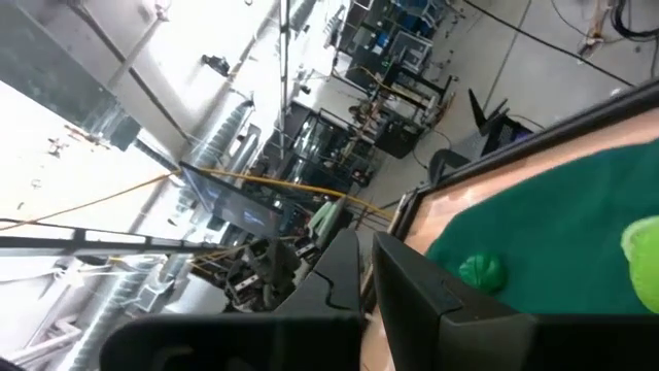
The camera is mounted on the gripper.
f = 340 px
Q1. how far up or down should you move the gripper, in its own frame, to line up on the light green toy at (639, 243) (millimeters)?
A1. down by 55

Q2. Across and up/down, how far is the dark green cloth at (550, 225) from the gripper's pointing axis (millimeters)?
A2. right by 225 / down by 105

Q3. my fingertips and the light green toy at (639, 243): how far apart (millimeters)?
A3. 223

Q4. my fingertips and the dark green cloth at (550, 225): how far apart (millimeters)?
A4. 331

